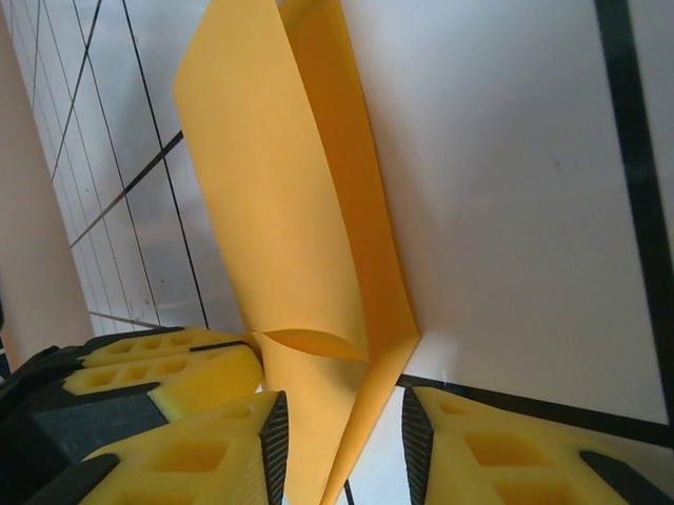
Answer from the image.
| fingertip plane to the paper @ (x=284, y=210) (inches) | 1.6 |
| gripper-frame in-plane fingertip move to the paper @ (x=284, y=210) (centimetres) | left: 1.7, up: 3.2 |
